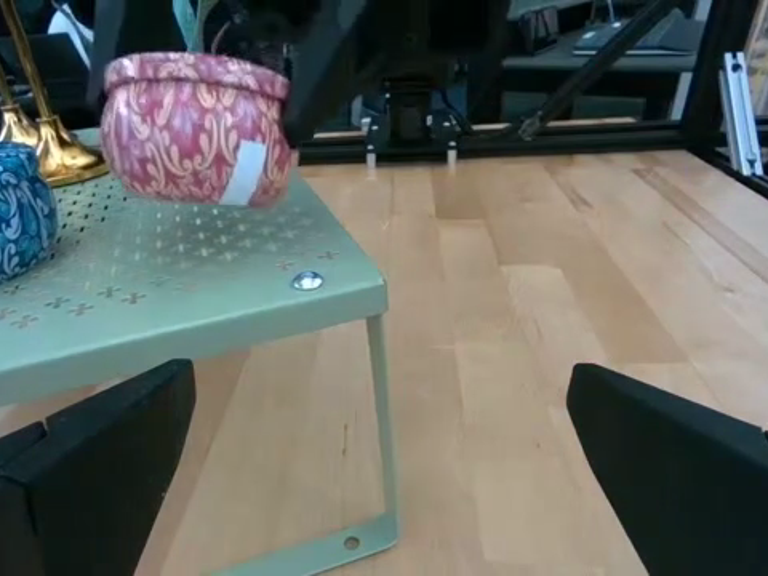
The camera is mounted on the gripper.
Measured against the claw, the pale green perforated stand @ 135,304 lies left.
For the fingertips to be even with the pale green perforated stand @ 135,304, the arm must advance 5.3 cm.
